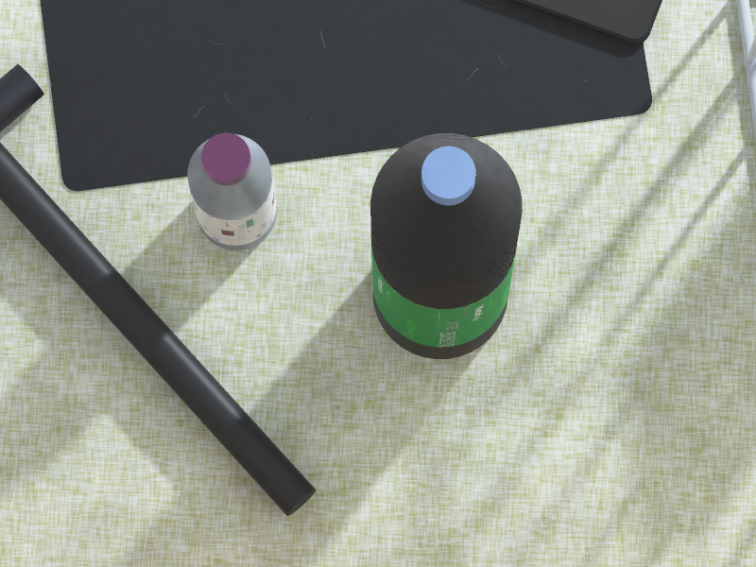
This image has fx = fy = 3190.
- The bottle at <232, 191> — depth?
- 1.97 metres
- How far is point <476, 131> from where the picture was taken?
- 2.09 metres
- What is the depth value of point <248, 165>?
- 1.95 metres
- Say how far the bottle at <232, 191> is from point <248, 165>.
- 0.03 metres
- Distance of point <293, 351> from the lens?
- 2.06 metres
